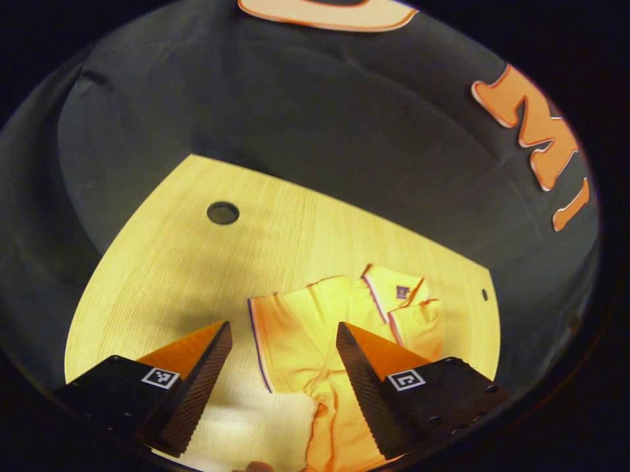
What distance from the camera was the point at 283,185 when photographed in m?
0.459

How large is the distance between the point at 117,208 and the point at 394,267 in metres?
0.696

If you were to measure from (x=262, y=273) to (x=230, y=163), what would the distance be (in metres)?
0.308

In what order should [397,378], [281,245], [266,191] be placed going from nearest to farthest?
[397,378] < [281,245] < [266,191]

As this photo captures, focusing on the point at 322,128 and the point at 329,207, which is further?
the point at 329,207

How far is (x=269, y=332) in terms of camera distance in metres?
0.253

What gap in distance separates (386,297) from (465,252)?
43.9cm

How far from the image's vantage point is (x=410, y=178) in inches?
15.48

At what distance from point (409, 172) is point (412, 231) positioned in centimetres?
21.4

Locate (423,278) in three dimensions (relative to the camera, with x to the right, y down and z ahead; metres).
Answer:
(0.251, 0.105, 0.426)

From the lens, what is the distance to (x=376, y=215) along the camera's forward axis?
517 mm

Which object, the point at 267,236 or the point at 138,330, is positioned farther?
the point at 267,236

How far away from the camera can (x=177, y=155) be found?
0.372 m

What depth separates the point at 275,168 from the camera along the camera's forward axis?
1.412ft

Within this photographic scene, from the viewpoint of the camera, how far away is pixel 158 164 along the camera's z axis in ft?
1.167

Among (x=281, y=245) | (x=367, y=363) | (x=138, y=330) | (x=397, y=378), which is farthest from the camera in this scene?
(x=281, y=245)

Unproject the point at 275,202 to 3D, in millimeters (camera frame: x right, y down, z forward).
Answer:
(-79, -77, 416)

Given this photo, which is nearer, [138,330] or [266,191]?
[138,330]

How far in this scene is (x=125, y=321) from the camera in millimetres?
168

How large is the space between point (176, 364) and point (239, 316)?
19.1 centimetres

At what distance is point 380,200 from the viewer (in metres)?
0.471

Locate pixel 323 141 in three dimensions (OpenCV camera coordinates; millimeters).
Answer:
(21, -200, 355)

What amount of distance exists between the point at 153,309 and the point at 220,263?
13.0 cm
